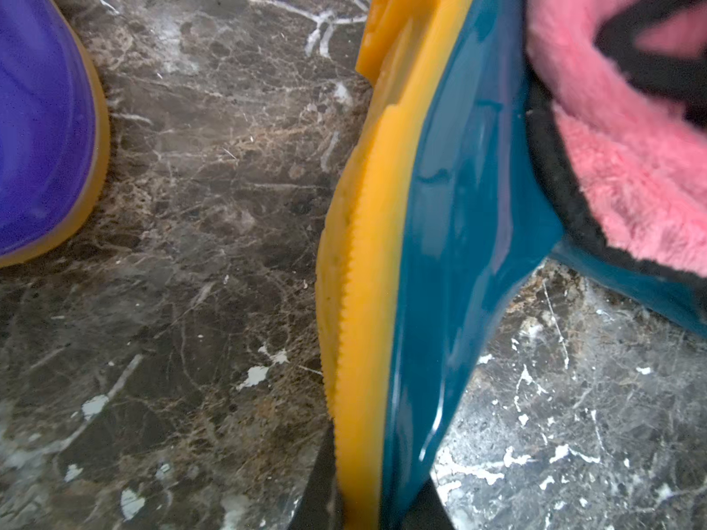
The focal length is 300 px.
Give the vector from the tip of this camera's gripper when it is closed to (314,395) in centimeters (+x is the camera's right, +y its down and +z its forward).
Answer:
(-2.3, 0.7, 4.5)

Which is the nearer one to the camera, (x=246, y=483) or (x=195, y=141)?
(x=246, y=483)

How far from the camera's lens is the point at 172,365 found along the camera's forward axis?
13.4cm

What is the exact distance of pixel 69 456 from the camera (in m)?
0.124

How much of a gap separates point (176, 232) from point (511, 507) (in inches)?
8.08

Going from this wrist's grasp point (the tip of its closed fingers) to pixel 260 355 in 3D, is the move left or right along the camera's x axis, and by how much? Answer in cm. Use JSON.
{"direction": "left", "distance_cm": 4.7}

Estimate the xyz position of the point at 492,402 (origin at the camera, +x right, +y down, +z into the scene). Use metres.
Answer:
(0.072, 0.066, 0.151)

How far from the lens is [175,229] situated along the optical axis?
0.476 feet

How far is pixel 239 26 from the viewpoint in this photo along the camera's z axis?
0.559ft

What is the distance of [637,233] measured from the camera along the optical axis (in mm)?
85

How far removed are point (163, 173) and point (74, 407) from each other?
0.333 ft

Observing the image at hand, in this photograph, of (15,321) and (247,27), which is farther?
(247,27)

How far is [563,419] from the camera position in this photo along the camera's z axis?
155 mm

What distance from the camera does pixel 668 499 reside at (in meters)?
0.155

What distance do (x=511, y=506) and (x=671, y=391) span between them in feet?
0.396

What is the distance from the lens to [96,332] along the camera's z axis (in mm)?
133

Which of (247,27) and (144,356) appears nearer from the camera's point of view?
(144,356)

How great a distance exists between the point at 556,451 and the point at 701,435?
0.098 metres

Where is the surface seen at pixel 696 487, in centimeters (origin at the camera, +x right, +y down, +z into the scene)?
(19.4, 11.7, 15.8)

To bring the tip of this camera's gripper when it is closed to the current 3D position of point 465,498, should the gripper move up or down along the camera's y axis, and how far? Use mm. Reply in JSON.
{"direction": "down", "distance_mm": 55}

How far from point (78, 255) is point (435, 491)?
0.165m

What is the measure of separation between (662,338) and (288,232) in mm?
230

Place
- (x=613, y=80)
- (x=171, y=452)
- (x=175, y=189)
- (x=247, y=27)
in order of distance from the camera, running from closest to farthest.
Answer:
(x=613, y=80), (x=171, y=452), (x=175, y=189), (x=247, y=27)

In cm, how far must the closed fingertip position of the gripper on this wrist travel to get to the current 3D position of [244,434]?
6.7

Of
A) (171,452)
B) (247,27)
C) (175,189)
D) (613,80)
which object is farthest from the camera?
(247,27)

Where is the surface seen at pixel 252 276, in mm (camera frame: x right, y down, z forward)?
(-48, 5, 146)

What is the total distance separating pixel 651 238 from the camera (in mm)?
84
